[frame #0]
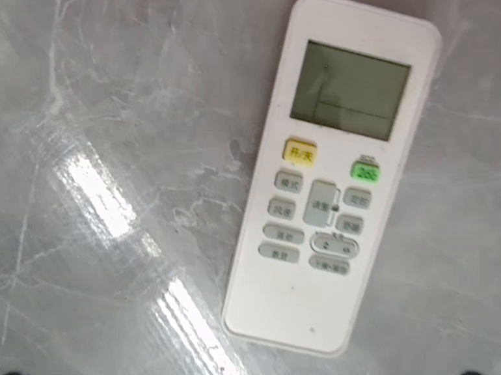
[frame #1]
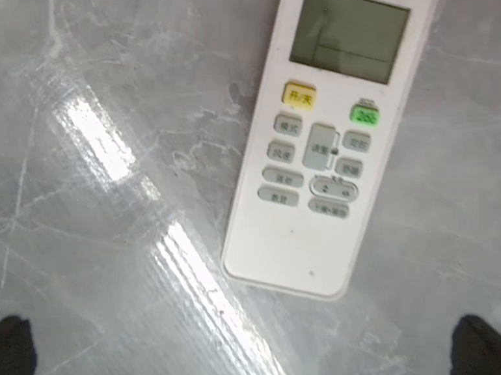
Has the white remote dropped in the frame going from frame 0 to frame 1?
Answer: no
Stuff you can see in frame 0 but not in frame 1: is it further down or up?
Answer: up
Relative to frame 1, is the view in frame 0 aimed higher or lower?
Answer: higher
